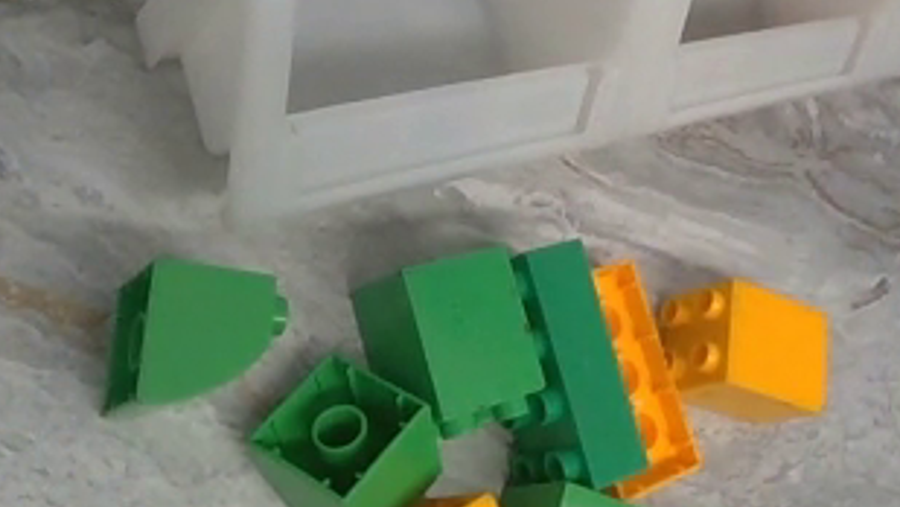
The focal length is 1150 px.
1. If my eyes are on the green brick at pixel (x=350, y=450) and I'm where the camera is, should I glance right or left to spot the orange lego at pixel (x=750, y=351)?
right
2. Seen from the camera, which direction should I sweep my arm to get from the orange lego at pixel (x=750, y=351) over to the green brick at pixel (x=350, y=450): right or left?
left
